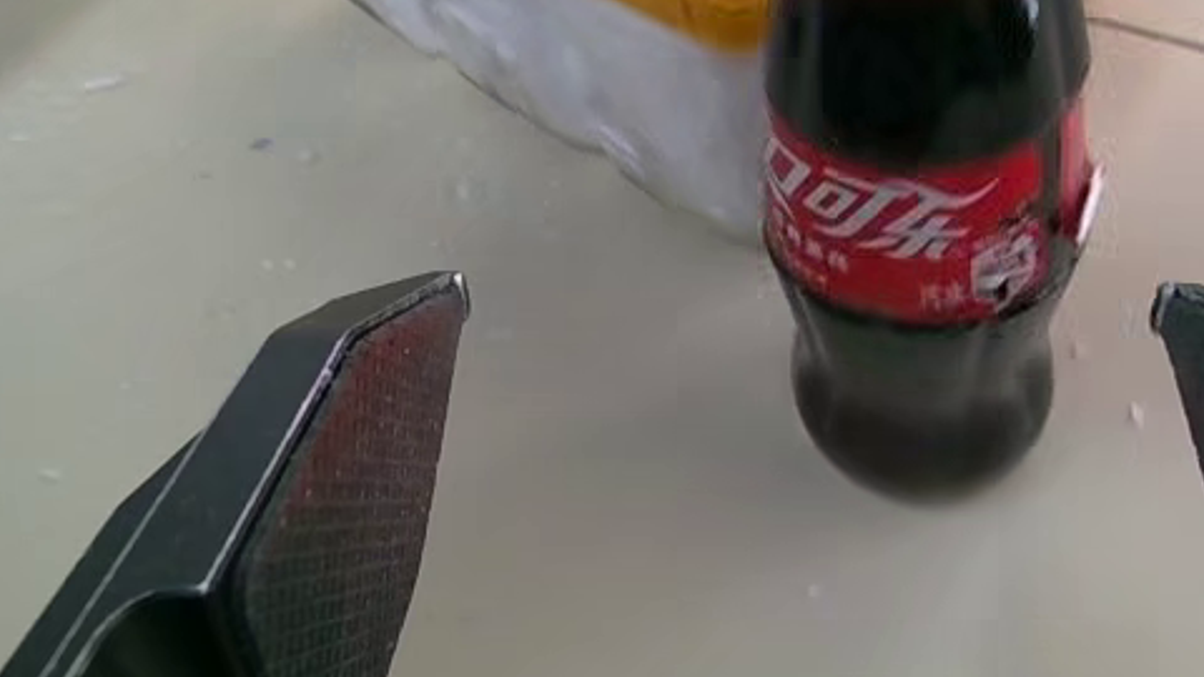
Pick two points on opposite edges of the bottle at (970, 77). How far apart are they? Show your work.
Physical span ≈ 4.9 cm
Opposite edges: (766, 77), (1087, 77)
Span in the image = 1087 - 766 = 321 px
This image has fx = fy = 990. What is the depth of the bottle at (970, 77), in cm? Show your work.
Distance from the camera = focal length · physical span / span in the image = 990 · 4.9 / 321 = 15.1 cm
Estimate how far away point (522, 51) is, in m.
0.267
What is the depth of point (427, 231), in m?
0.303
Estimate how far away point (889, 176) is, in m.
0.146
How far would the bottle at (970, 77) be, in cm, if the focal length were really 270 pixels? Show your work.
Distance from the camera = focal length · physical span / span in the image = 270 · 4.9 / 321 = 4.1 cm
